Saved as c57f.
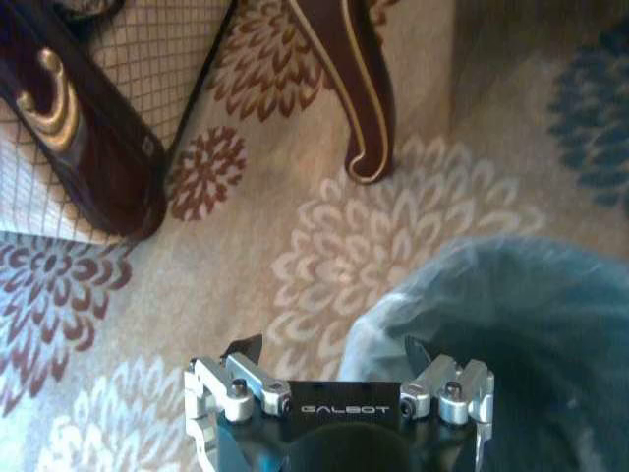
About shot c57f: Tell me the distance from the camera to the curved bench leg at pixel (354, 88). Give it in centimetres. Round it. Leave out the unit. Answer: 45
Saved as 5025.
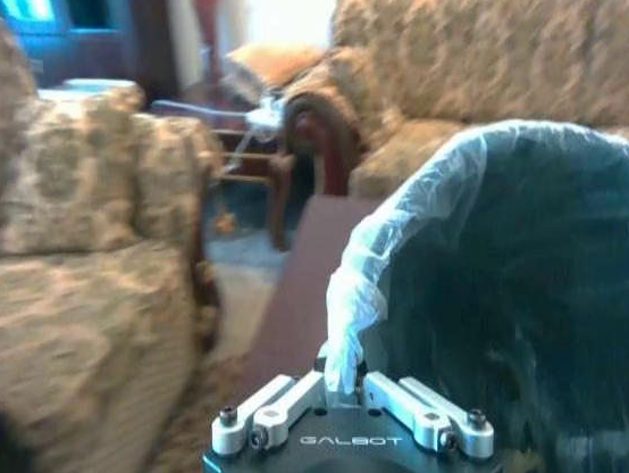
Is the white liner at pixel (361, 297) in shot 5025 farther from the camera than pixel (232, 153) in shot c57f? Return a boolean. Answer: False
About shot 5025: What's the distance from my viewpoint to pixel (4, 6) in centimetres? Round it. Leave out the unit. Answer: 229
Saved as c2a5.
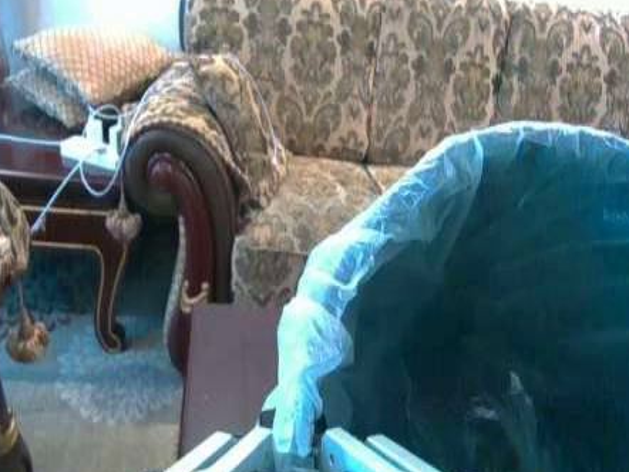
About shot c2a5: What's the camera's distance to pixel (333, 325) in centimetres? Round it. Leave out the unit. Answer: 16
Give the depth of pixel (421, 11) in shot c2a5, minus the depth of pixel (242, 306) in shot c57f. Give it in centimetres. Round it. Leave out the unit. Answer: 130
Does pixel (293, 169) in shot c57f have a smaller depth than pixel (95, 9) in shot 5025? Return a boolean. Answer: True
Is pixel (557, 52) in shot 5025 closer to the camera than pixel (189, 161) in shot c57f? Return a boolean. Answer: False
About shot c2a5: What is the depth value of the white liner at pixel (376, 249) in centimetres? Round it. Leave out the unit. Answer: 18
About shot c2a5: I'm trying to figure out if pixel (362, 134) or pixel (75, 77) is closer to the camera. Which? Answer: pixel (75, 77)
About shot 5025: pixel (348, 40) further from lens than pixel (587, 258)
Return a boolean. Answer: True
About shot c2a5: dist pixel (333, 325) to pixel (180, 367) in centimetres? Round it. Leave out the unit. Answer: 136
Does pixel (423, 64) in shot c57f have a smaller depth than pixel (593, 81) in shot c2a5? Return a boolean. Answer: True
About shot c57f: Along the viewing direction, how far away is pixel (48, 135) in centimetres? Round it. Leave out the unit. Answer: 50
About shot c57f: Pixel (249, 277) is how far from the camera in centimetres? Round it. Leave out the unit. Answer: 58
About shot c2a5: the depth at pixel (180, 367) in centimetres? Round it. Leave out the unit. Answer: 142
